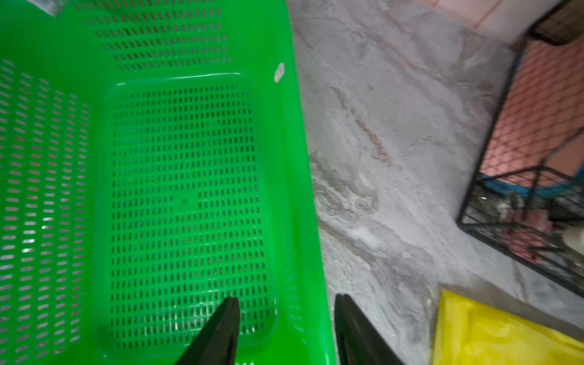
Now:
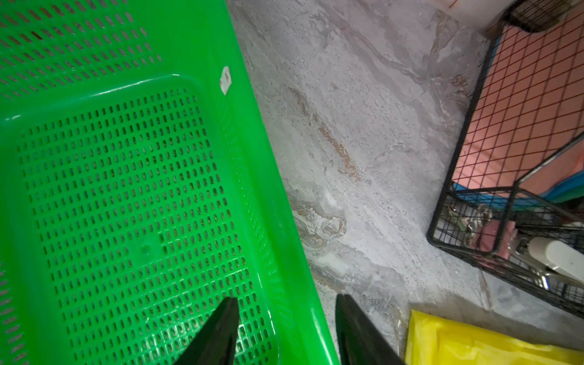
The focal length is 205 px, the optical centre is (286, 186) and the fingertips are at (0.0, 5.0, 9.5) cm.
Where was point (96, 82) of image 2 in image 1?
[180, 69]
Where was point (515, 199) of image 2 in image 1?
[541, 182]
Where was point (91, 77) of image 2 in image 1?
[177, 65]
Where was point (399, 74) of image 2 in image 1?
[428, 79]
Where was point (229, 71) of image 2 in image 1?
[283, 65]
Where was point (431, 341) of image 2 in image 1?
[463, 319]
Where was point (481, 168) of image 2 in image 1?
[506, 160]
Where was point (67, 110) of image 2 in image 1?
[155, 86]
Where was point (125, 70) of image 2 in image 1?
[203, 64]
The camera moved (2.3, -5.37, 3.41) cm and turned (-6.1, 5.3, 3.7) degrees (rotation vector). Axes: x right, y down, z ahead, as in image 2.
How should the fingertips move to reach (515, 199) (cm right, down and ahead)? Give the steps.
In image 1: (541, 182)
Lens distortion: small
Without the rotation = (541, 182) rotated by (6.1, -5.3, -3.7) degrees = (499, 147)
Disparity in y = 147 - 199 = -52 px
Pixels from centre = 147 - 186 = -39 px
Depth = (focal length · move down - pixels from centre · move ahead) / disparity = (205 · (-5.37) - (-39) · 3.41) / (-52) = (-1100.85 - (-132.99)) / (-52) = -967.86 / (-52) = 18.6 cm
Right of the camera = (x - centre x) · depth / focal length = (515 - 286) · 18.6 / 205 = 20.8 cm
Down from the camera = (y - centre y) · depth / focal length = (199 - 186) · 18.6 / 205 = 1.2 cm
From the fingertips = (right, down, depth) - fingertips = (20.8, 1.2, 18.6) - (0.0, 5.0, 9.5) = (20.8, -3.8, 9.1) cm
Is that point where the fingertips would close? no
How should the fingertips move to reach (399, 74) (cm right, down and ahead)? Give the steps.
In image 1: (428, 79)
Lens distortion: small
Without the rotation = (428, 79) rotated by (6.1, -5.3, -3.7) degrees = (402, 48)
Disparity in y = 48 - 74 = -26 px
Pixels from centre = 48 - 186 = -138 px
Depth = (focal length · move down - pixels from centre · move ahead) / disparity = (205 · (-5.37) - (-138) · 3.41) / (-26) = (-1100.85 - (-470.58)) / (-26) = -630.27 / (-26) = 24.2 cm
Right of the camera ≈ 13.3 cm
Down from the camera ≈ -12.4 cm
From the fingertips = (right, down, depth) - fingertips = (13.3, -12.4, 24.2) - (0.0, 5.0, 9.5) = (13.3, -17.4, 14.7) cm
Is that point where the fingertips would close? no
